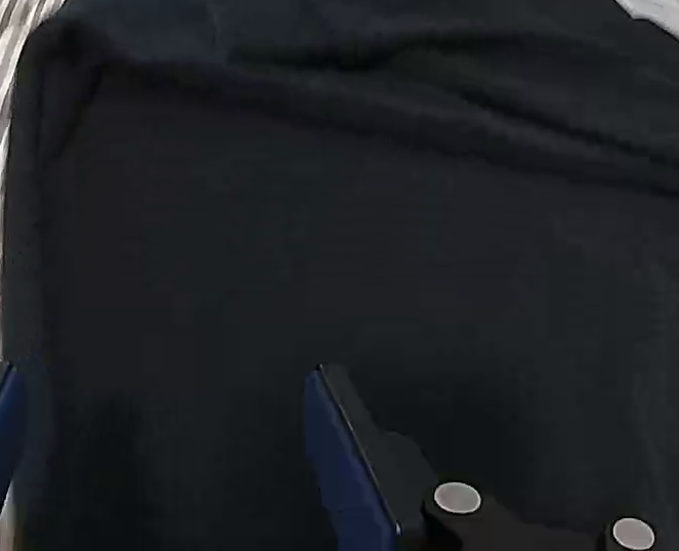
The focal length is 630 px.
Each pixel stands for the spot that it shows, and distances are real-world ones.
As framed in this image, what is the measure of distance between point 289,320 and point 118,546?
0.086m

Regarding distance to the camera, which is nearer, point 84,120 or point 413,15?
point 84,120

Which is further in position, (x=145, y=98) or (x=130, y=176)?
(x=145, y=98)

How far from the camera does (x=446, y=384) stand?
0.201 meters

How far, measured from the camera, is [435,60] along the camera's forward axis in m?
0.308

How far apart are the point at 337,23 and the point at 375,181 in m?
0.095

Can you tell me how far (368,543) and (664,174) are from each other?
345mm

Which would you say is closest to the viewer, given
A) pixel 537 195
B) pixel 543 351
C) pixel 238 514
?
pixel 238 514

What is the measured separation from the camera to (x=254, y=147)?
235 mm

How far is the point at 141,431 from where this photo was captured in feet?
0.506

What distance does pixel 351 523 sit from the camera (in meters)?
0.093

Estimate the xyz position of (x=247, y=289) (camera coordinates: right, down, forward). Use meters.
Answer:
(-0.029, 0.004, 0.195)

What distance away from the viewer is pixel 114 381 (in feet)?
0.525

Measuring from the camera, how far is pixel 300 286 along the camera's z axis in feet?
0.668

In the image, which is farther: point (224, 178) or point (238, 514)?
point (224, 178)

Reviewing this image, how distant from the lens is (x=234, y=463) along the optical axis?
15.8cm

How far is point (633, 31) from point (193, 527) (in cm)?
55.8

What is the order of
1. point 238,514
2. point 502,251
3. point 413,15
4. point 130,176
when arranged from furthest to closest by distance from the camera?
point 413,15
point 502,251
point 130,176
point 238,514

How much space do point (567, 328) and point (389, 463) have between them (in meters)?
0.170

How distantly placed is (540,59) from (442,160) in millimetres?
145

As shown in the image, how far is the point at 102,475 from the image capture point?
0.143 m

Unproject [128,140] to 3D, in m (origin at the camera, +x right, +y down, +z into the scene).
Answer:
(-0.075, -0.048, 0.213)

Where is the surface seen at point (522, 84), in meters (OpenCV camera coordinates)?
(0.110, -0.105, 0.342)
